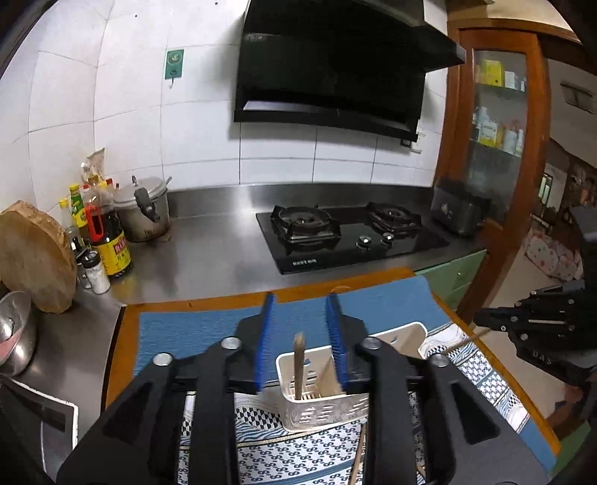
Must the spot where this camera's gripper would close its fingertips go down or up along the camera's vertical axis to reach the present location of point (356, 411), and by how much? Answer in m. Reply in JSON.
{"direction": "down", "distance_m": 0.193}

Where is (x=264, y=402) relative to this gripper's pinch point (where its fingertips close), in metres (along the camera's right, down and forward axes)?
(-0.055, 0.209, 0.154)

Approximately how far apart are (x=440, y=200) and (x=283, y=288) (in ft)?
3.018

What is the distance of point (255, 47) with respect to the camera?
595 millimetres

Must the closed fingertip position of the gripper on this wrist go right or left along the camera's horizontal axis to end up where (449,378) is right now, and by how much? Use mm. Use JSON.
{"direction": "right", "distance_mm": 48}

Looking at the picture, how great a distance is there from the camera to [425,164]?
119.3 cm

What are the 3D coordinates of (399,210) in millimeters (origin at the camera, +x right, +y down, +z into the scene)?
(452, -142, 991)

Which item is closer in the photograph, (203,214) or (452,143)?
(203,214)

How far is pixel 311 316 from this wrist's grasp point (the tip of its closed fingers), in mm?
334

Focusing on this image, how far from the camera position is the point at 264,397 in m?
0.292

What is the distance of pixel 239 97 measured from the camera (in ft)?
2.290

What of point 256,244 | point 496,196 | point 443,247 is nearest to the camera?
point 256,244

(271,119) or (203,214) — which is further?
(203,214)

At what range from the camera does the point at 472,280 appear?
1.028m

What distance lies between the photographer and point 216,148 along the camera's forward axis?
0.818 metres

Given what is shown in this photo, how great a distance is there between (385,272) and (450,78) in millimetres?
1307

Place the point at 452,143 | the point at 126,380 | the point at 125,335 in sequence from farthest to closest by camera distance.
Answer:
the point at 452,143, the point at 125,335, the point at 126,380

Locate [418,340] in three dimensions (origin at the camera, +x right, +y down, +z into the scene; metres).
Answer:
(0.158, 0.132, 0.261)

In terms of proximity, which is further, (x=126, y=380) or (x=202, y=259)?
(x=202, y=259)

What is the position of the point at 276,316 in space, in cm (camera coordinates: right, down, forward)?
(-4.8, 14.7, 43.6)

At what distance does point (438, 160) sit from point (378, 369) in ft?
4.987

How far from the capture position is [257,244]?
73.7 cm

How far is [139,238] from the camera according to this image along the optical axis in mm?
656

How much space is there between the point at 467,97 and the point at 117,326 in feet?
5.975

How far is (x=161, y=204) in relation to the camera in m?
0.680

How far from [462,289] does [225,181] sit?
131.3 cm

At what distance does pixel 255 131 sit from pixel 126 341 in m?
0.837
